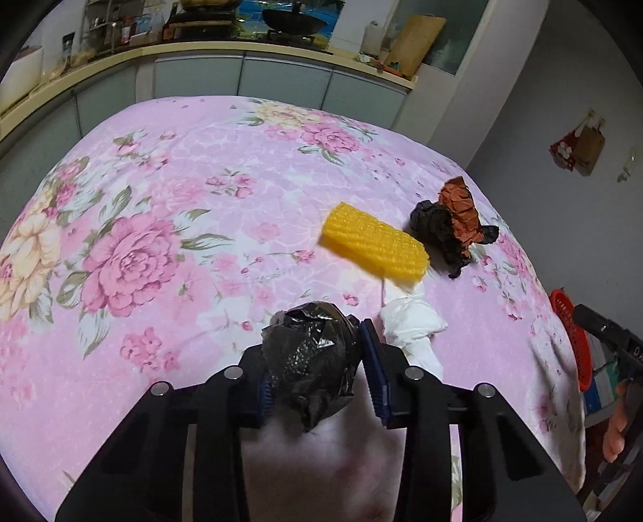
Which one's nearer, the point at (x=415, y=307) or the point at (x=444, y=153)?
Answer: The point at (x=415, y=307)
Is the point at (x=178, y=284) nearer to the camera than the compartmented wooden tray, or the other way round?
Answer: I can't spot any compartmented wooden tray.
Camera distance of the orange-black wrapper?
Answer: 16.3 cm
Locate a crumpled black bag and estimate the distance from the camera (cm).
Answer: (x=310, y=352), 8.2 cm
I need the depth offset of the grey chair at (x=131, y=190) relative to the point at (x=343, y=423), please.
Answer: I can't answer that: there isn't a grey chair in the photo.
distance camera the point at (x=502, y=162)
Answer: 163.4 cm
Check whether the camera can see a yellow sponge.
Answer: Yep
